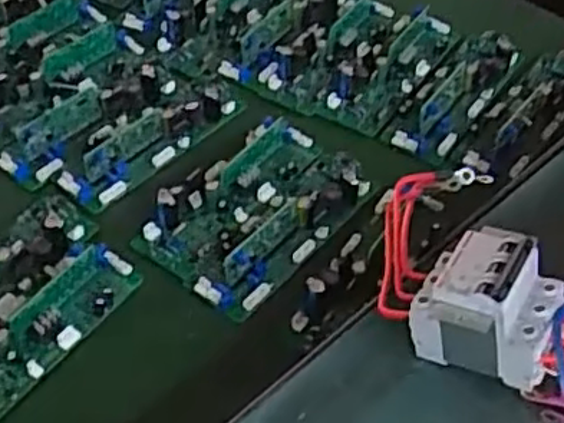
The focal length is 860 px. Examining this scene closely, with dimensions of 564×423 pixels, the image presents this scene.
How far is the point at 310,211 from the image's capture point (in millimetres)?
680

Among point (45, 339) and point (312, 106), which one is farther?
point (312, 106)

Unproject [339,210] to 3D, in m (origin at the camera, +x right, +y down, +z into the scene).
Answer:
(0.046, -0.001, 0.693)

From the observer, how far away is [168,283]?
66.0 centimetres

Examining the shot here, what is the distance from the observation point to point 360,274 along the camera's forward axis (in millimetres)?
635

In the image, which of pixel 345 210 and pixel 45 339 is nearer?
pixel 45 339

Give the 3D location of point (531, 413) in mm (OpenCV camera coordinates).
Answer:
(149, 121, 511)

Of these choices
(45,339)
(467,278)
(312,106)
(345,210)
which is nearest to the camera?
(467,278)

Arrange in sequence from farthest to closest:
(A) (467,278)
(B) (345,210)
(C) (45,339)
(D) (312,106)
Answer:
(D) (312,106)
(B) (345,210)
(C) (45,339)
(A) (467,278)

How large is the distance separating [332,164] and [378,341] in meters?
0.216

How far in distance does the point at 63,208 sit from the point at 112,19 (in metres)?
0.258

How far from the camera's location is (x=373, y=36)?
82.3 cm

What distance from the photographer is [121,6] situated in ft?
2.896

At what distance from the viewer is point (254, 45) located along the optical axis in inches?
32.36

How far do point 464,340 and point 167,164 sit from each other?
0.344 metres

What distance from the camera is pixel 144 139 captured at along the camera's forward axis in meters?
0.743

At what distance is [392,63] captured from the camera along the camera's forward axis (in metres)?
0.797

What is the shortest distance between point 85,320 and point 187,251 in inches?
3.66

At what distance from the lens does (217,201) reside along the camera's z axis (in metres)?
0.698

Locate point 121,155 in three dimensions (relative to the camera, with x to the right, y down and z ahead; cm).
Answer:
(-13.5, -4.7, 72.9)

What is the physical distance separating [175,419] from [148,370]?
4.4cm

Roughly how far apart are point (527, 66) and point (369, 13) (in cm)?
16.5

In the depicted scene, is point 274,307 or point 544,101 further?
point 544,101
